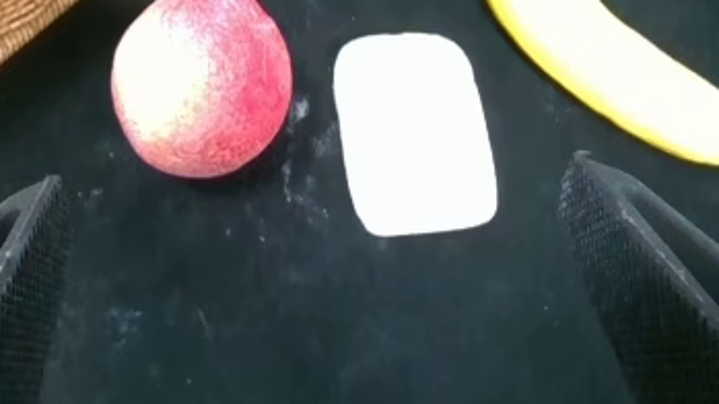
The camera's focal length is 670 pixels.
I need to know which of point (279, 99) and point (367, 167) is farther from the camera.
point (367, 167)
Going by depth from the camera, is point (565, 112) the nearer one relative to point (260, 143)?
no
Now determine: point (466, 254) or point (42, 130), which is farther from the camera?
point (466, 254)
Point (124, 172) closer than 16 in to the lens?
yes
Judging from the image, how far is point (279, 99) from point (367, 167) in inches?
2
